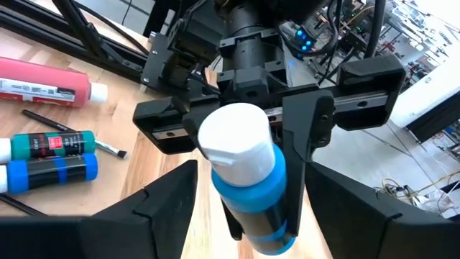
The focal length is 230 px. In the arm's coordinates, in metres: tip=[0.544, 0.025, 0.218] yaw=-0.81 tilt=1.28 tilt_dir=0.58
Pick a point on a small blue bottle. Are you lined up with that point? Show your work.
Small blue bottle: at (241, 152)
Where the gripper would land if lowered straight down: (252, 170)
Offset right in the picture ~ -0.019 m
Offset up in the picture ~ -0.015 m (measured parallel to the ground, though from here the point appears above the landing spot)
Picture right, in the arm's axes = (cos(yaw), sin(yaw)) = (cos(-0.81), sin(-0.81)) = (0.689, -0.724)
Picture up, in the arm's axes = (-sin(yaw), cos(yaw)) = (0.724, 0.689)
Move = offset right * picture right + offset up * picture up = -0.019 * (0.689, -0.724) + (-0.015) * (0.724, 0.689) = (-0.024, 0.003) m
New position = tip + move = (0.544, 0.025) + (-0.024, 0.003) = (0.520, 0.028) m
Distance to move = sqrt((-0.024)**2 + 0.003**2) = 0.024 m
Lined up (within 0.02 m)? 0.024 >= 0.02, so no
